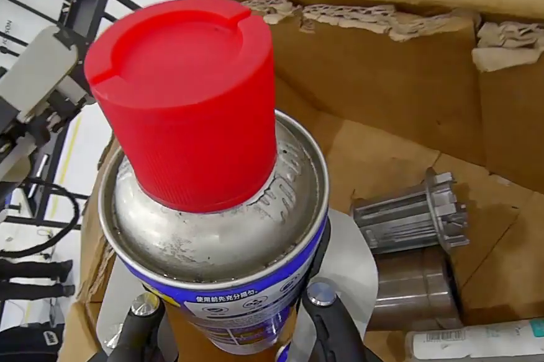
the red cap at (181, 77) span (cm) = 4.3
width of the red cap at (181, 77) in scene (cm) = 3.0
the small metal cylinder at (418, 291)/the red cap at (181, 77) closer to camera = red cap
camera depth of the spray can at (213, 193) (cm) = 6.6
